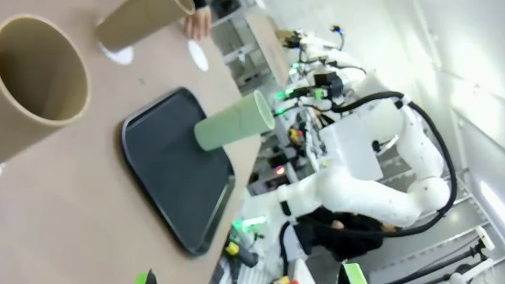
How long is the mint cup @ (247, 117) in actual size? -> 172 mm.
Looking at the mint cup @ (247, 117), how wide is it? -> 71 mm.
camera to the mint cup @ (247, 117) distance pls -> 664 mm.
